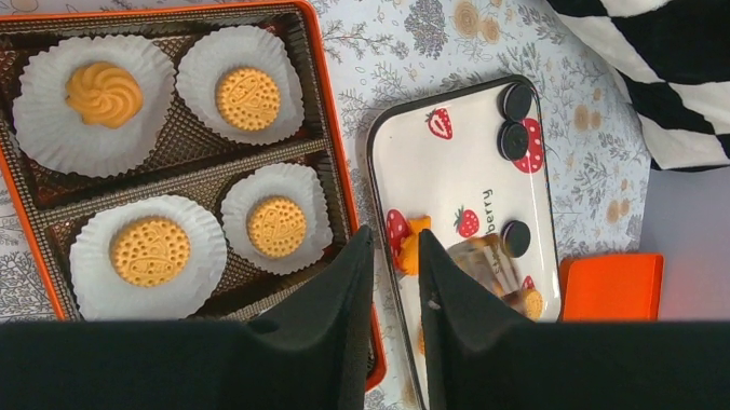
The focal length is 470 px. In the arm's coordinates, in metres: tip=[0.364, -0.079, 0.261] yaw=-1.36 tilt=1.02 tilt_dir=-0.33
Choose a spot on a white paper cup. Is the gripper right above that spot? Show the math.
White paper cup: at (113, 299)
Where the gripper would land: (187, 187)
Error right in the image ≈ -0.047 m
Error up in the image ≈ -0.074 m
Image right, in the arm's axes = (cos(yaw), sin(yaw)) = (cos(-1.36), sin(-1.36)) = (0.209, -0.978)
Image up, in the arm's axes = (-sin(yaw), cos(yaw)) = (0.978, 0.209)
Move = error right × image right + error up × image up = -0.047 × (0.209, -0.978) + (-0.074) × (0.978, 0.209) = (-0.082, 0.030) m
New position = tip + move = (0.364, -0.079) + (-0.082, 0.030) = (0.282, -0.049) m
Distance to move = √((-0.082)² + 0.030²) = 0.087 m
Lined up (within 0.02 m)? 0.087 ≥ 0.02, so no
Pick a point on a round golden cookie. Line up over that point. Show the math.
Round golden cookie: at (151, 248)
Where the gripper would land: (187, 187)
Error right in the image ≈ -0.024 m
Error up in the image ≈ -0.041 m
Image right, in the arm's axes = (cos(yaw), sin(yaw)) = (cos(-1.36), sin(-1.36)) = (0.209, -0.978)
Image up, in the arm's axes = (-sin(yaw), cos(yaw)) = (0.978, 0.209)
Move = error right × image right + error up × image up = -0.024 × (0.209, -0.978) + (-0.041) × (0.978, 0.209) = (-0.045, 0.015) m
New position = tip + move = (0.364, -0.079) + (-0.045, 0.015) = (0.319, -0.064) m
Distance to move = √((-0.045)² + 0.015²) = 0.047 m
Lined up already (within 0.02 m)? 0.047 ≥ 0.02, so no
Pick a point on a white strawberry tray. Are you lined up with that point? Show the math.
White strawberry tray: at (444, 176)
Where the gripper would land: (187, 187)
Error right in the image ≈ 0.265 m
Error up in the image ≈ -0.001 m
Image right, in the arm's axes = (cos(yaw), sin(yaw)) = (cos(-1.36), sin(-1.36)) = (0.209, -0.978)
Image up, in the arm's axes = (-sin(yaw), cos(yaw)) = (0.978, 0.209)
Move = error right × image right + error up × image up = 0.265 × (0.209, -0.978) + (-0.001) × (0.978, 0.209) = (0.054, -0.259) m
New position = tip + move = (0.364, -0.079) + (0.054, -0.259) = (0.418, -0.338) m
Distance to move = √(0.054² + (-0.259)²) = 0.265 m
Lined up (within 0.02 m)? 0.265 ≥ 0.02, so no
